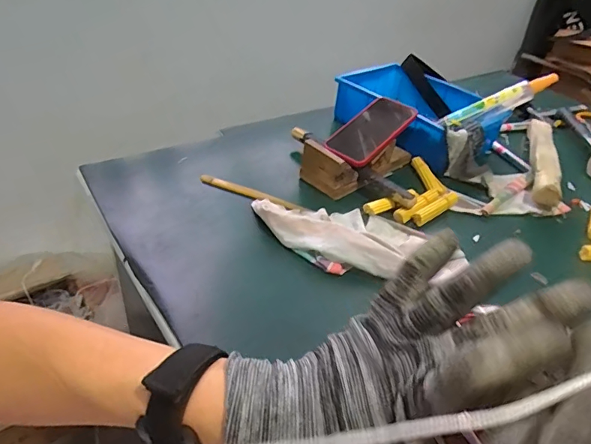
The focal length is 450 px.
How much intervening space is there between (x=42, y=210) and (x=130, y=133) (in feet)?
1.627

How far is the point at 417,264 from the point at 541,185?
1.846 feet

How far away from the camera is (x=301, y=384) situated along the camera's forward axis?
9.04 inches

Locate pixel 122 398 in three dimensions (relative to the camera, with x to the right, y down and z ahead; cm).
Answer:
(-9.2, 9.4, 23.7)

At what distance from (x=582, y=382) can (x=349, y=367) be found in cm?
10.4

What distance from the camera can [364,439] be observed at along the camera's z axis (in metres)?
0.167

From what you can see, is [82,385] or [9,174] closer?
[82,385]

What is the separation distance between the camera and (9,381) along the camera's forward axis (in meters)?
0.242

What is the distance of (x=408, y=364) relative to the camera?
0.216 m

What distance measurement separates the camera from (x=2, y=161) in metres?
0.944

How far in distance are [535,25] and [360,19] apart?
2.298 ft

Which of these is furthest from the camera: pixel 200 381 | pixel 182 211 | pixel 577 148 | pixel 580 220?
pixel 577 148

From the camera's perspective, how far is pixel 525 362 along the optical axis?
18.1 centimetres

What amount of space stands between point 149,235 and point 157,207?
5.6 cm

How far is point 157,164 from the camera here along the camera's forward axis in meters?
0.706

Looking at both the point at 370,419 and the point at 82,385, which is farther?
the point at 82,385

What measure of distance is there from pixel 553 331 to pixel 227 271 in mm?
415

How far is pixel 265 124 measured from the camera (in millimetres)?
862

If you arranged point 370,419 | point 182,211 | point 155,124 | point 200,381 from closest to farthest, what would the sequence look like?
point 370,419 → point 200,381 → point 182,211 → point 155,124

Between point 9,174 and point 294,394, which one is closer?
point 294,394

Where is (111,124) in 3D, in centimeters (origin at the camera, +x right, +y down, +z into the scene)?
(-59.7, -31.5, 144.7)

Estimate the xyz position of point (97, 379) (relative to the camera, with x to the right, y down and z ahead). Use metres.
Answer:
(-0.107, 0.085, 0.242)

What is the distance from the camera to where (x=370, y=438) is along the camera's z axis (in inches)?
6.55
